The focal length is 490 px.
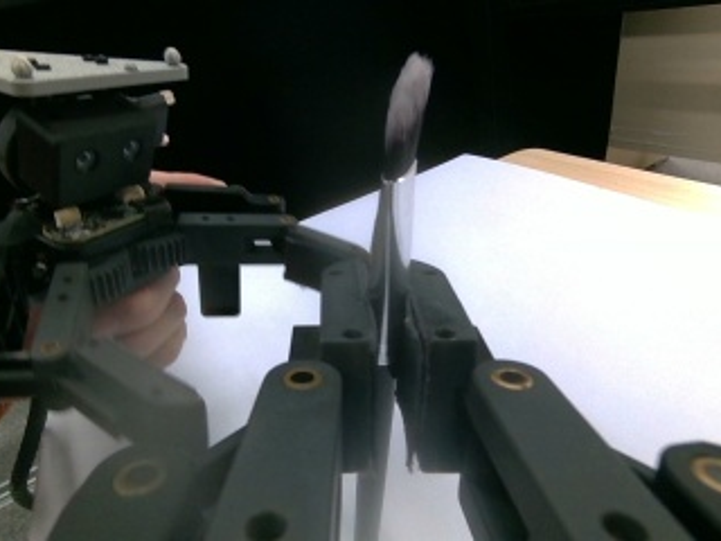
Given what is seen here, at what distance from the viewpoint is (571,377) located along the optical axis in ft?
0.91

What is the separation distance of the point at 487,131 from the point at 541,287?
1.03 m

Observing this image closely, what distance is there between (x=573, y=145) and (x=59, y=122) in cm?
132.9

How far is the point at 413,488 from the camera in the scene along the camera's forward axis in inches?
9.27

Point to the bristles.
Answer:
[408,95]

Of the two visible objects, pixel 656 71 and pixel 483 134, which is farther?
pixel 656 71

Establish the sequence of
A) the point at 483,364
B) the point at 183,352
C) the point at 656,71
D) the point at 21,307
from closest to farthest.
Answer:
1. the point at 483,364
2. the point at 21,307
3. the point at 183,352
4. the point at 656,71

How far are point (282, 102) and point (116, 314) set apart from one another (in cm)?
90.3

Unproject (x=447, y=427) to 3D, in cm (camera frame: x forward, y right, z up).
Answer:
(7.9, 1.4, -2.5)

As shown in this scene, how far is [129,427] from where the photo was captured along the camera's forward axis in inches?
4.54

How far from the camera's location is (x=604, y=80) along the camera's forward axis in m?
1.20

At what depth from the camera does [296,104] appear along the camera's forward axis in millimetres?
1038

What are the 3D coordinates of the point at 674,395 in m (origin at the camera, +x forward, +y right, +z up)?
(0.254, 0.159, -0.063)

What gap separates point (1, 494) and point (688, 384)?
1.31 m

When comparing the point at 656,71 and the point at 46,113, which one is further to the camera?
the point at 656,71

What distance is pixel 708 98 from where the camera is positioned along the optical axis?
52.89 inches

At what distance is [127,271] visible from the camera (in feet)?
0.60

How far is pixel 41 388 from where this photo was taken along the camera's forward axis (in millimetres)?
126
